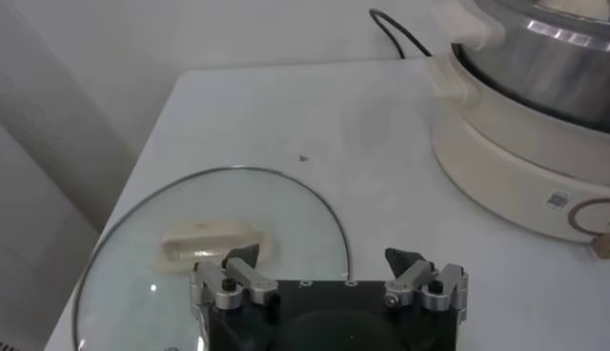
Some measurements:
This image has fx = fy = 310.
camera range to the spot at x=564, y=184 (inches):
11.6
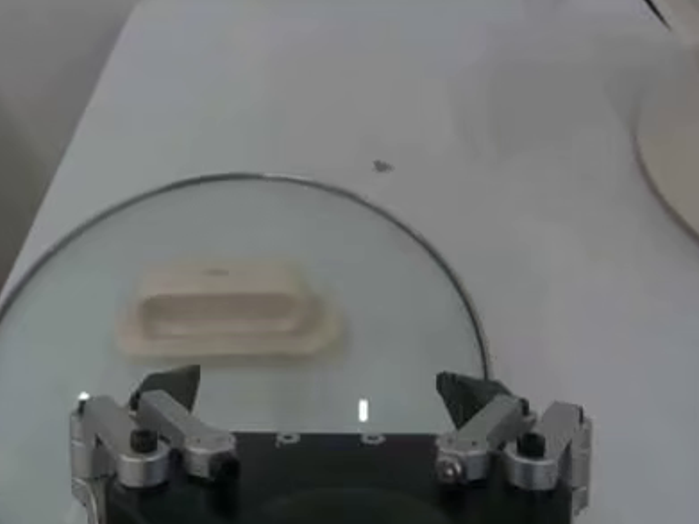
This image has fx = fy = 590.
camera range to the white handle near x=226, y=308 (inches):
11.2
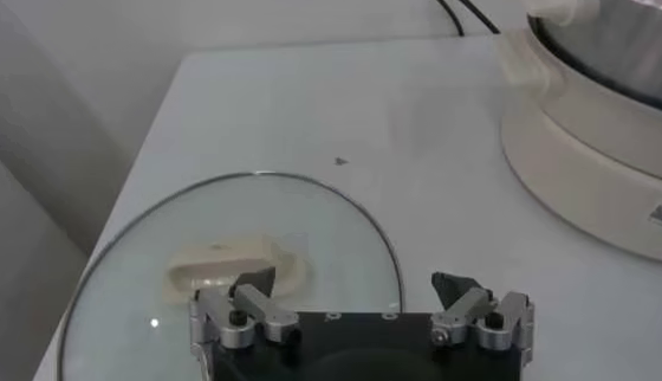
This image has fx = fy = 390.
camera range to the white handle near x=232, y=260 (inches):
11.3
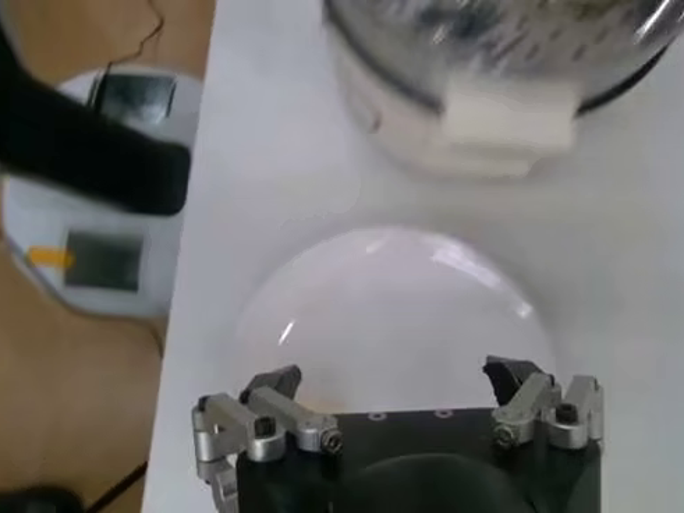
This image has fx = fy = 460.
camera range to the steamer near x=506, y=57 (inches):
10.5
